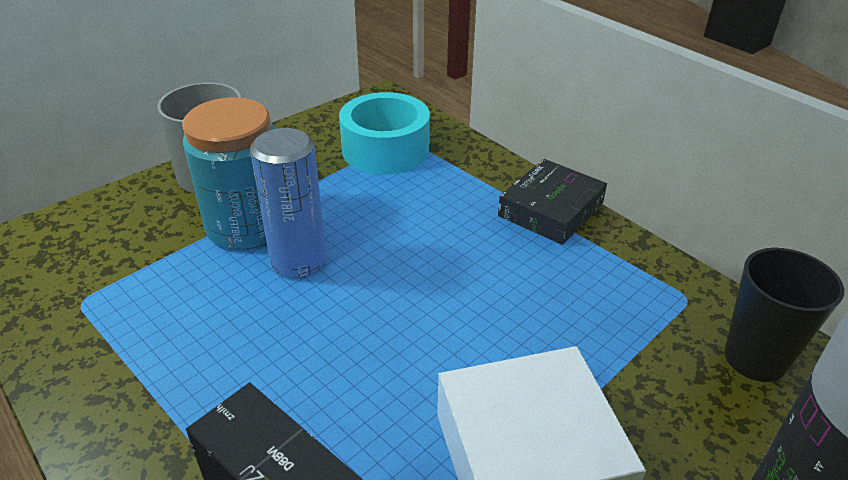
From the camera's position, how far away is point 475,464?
0.44 m

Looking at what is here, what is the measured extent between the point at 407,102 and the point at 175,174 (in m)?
0.27

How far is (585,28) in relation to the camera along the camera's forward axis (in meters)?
0.88

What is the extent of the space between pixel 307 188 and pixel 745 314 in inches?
14.31

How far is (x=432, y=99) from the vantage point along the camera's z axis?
9.331ft

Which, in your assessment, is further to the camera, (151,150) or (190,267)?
(151,150)

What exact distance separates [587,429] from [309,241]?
293 millimetres

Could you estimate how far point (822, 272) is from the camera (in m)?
0.53

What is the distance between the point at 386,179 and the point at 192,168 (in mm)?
222

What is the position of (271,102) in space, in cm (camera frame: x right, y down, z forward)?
(-21.0, -18.9, 95.9)

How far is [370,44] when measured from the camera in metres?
3.25

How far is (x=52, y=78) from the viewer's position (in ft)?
2.48

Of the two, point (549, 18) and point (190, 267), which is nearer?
point (190, 267)

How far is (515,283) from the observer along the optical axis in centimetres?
64.5

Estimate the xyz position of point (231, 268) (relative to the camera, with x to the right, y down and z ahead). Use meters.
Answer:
(-0.182, 0.027, 0.659)

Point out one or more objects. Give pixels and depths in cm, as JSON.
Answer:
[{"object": "jar", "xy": [226, 168], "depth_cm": 61.3}, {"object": "cup", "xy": [773, 322], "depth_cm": 51.2}]

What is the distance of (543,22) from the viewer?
0.93 metres

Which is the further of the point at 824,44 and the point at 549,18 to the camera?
the point at 824,44
